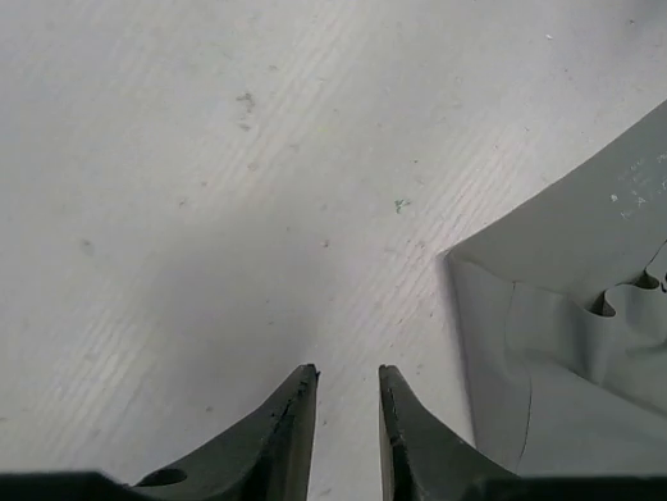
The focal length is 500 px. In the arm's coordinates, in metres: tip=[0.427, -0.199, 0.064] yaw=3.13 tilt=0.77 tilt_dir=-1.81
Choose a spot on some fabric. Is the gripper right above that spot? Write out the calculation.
Fabric: at (617, 314)
Where the gripper would land: (327, 341)
Gap right in the image: about 0.135 m
Gap up in the image: about 0.006 m
Image right, in the arm's axes = (cos(yaw), sin(yaw)) = (cos(3.13), sin(3.13)) = (-1.000, 0.012)
Image up, in the arm's axes = (-sin(yaw), cos(yaw)) = (-0.012, -1.000)
Move = gap right * image right + gap up * image up = 0.135 * (-1.000, 0.012) + 0.006 * (-0.012, -1.000) = (-0.135, -0.004) m
New position = tip + move = (0.427, -0.199) + (-0.135, -0.004) = (0.292, -0.203) m
Length of the move = sqrt((-0.135)^2 + (-0.004)^2) = 0.135 m
Lined up (within 0.02 m)? 0.135 >= 0.02, so no
